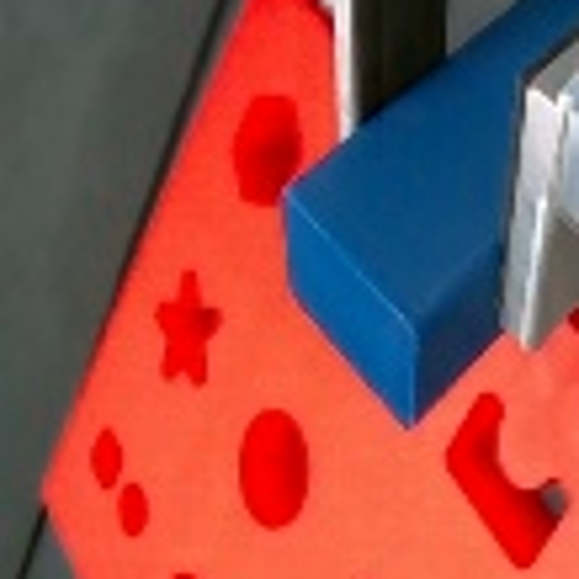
**Question:** What depth would a depth sensor at the camera report for pixel [61, 528]?
**Answer:** roughly 16.6 in

**Question:** For the log: distance between pixel [379, 71] and pixel [501, 379]?
**Answer:** roughly 5.4 in

**Question:** How far off is pixel [45, 34] from whoever took this picture?
**Answer:** roughly 17.0 in

**Question:** Give the 3D distance separating pixel [92, 427] and pixel [225, 411].
**Answer:** roughly 3.5 in

**Question:** How much more depth does pixel [539, 406] have than pixel [379, 71]?
**Answer:** roughly 4.2 in

**Question:** Taking depth into account, what's the distance between pixel [61, 528] and pixel [539, 406]?
**Answer:** roughly 10.2 in

